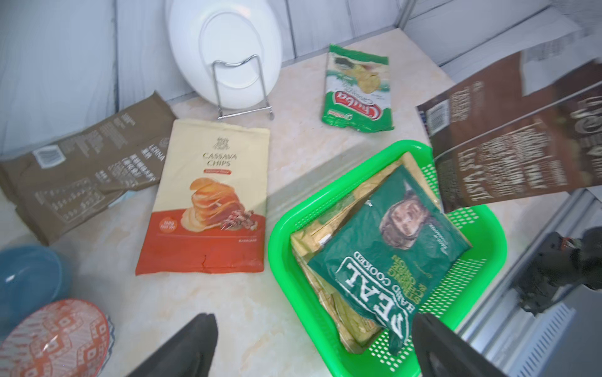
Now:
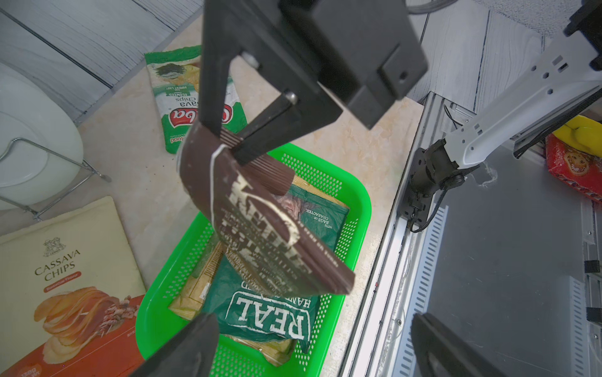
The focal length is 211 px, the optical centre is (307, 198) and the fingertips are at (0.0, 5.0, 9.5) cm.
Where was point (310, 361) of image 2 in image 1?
[402, 364]
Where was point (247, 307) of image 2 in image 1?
[356, 275]
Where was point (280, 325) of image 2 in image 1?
[384, 310]
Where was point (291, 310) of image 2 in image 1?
[395, 304]
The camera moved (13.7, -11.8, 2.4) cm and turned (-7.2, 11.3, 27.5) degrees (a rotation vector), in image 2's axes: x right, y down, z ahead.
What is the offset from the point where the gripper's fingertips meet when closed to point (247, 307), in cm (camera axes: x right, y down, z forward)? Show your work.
In image 1: (356, 275)
Lens distortion: small
Corrected for the turn = (356, 275) rotated by (7.2, -11.3, -27.5) degrees = (336, 225)
Shift in x = 336 - 247 = 89 px
Pixels from centre = 336 - 307 = 29 px
Depth = (focal length * move right - pixels from centre * move ahead) / shift = (211 * 13.7 - 29 * 2.4) / 89 = (2890.7 - 69.6) / 89 = 2821.1 / 89 = 31.7 cm
Right of the camera ~ -9.1 cm
Down from the camera ~ 15.2 cm
Offset = (right, down, depth) - fingertips = (-9.1, 15.2, 31.7) - (0.0, 5.0, 9.5) = (-9.1, 10.2, 22.2) cm
Between the fingers? no
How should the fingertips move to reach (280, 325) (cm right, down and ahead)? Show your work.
In image 1: (384, 310)
Lens distortion: small
Corrected for the turn = (384, 310) rotated by (7.2, -11.3, -27.5) degrees = (370, 240)
Shift in x = 370 - 280 = 90 px
Pixels from centre = 370 - 307 = 63 px
Depth = (focal length * move right - pixels from centre * move ahead) / shift = (211 * 13.7 - 63 * 2.4) / 90 = (2890.7 - 151.2) / 90 = 2739.5 / 90 = 30.4 cm
Right of the camera ~ -3.9 cm
Down from the camera ~ 17.1 cm
Offset = (right, down, depth) - fingertips = (-3.9, 17.1, 30.4) - (0.0, 5.0, 9.5) = (-3.9, 12.1, 20.9) cm
Between the fingers? no
